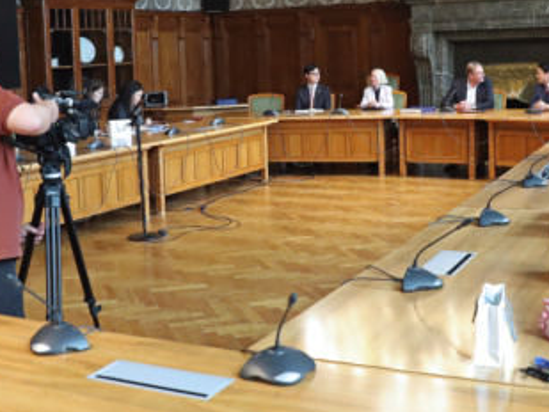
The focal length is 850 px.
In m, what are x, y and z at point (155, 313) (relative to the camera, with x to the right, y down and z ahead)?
(-0.65, 0.58, 4.68)

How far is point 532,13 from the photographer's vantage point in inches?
389

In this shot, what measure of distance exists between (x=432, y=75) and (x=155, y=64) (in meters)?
3.59

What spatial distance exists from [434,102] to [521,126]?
259 centimetres

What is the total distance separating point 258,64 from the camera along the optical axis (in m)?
12.0

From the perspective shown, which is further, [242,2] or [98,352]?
[242,2]

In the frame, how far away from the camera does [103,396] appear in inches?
71.0

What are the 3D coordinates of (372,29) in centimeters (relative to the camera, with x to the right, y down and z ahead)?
(130, -235, 1120)

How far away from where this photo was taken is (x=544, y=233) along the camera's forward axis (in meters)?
3.52

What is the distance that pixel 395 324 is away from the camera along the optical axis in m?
2.47

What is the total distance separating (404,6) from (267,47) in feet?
6.88

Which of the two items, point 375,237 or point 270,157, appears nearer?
point 375,237

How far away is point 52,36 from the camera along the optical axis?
29.2ft

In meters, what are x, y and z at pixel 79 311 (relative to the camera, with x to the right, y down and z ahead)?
(-1.07, 0.57, 4.72)

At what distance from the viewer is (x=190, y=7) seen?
1184 centimetres

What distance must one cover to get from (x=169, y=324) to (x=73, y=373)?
257 cm

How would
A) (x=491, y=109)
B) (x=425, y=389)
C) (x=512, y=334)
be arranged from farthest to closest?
1. (x=491, y=109)
2. (x=512, y=334)
3. (x=425, y=389)

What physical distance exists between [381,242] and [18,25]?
467 centimetres

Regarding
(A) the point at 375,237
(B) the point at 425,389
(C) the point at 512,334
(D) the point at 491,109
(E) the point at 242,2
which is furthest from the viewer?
(E) the point at 242,2

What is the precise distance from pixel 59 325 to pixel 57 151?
992 mm

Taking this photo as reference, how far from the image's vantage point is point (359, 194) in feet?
26.1

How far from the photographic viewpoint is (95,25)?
9435 mm

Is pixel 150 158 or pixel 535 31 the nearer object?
pixel 150 158
